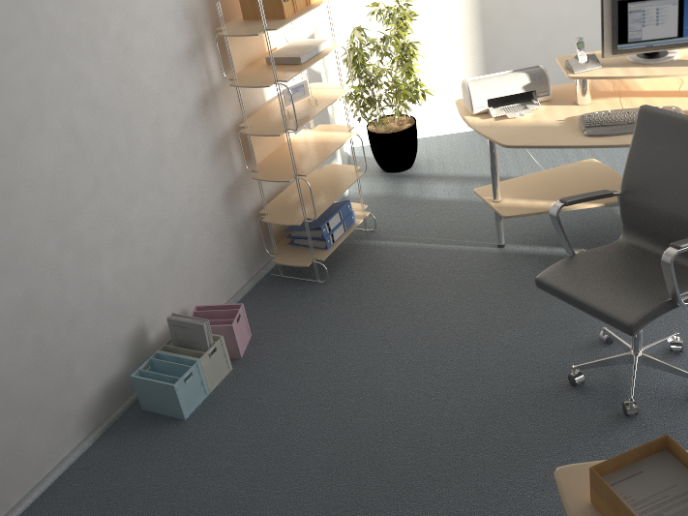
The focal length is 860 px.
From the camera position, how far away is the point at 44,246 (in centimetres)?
346

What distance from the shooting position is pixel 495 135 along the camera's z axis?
4119 mm

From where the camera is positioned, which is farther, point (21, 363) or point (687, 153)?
point (21, 363)

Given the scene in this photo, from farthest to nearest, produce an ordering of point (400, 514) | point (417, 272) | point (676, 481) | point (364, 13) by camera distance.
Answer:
point (364, 13), point (417, 272), point (400, 514), point (676, 481)

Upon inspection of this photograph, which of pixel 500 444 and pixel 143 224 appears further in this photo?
pixel 143 224

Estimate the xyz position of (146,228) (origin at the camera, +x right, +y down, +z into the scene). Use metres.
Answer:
(-0.90, -0.13, 3.96)

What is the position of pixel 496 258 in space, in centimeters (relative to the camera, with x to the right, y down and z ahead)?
(81, 1, 454)

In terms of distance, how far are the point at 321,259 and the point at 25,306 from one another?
1.62m

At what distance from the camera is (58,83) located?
3.43 metres

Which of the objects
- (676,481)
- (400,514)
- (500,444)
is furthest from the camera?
(500,444)

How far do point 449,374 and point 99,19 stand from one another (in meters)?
2.11

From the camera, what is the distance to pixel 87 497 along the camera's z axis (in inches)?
138

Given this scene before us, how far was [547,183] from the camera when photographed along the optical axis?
4580 millimetres

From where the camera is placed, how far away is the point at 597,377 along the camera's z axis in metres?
3.59

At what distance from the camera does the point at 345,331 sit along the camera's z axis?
13.8ft

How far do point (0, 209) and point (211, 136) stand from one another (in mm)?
1275

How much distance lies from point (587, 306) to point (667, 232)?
500mm

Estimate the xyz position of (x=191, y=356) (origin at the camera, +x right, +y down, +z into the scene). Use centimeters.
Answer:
(-69, 45, 395)

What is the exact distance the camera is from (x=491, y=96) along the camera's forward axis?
171 inches

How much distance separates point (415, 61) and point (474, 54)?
409 millimetres

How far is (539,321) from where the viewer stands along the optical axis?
399 cm

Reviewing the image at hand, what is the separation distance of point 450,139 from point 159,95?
8.60 ft

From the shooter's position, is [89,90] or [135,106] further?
[135,106]
